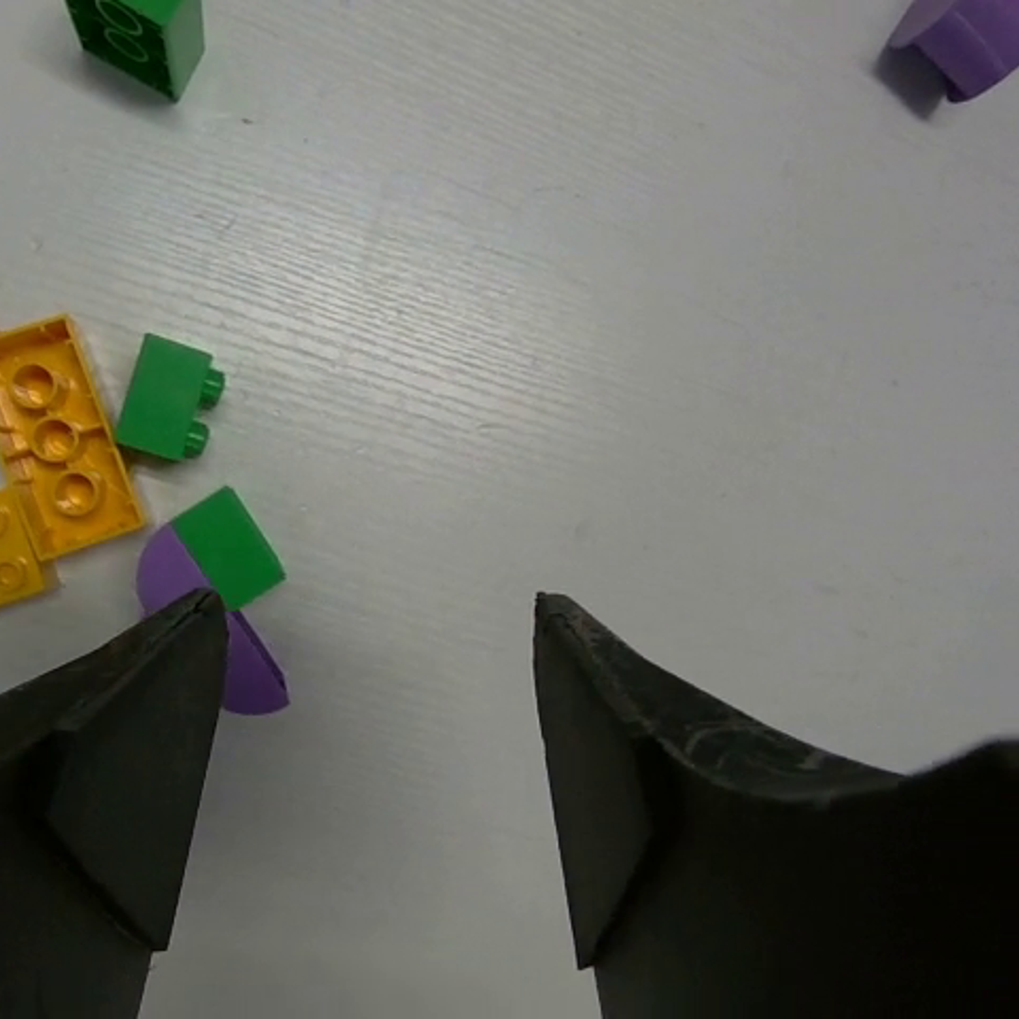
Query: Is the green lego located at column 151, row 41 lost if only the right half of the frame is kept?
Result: Yes.
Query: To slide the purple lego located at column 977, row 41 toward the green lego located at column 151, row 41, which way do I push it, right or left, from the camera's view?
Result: Left.
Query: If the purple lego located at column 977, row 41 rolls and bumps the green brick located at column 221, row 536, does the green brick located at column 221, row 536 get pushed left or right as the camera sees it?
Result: Left.
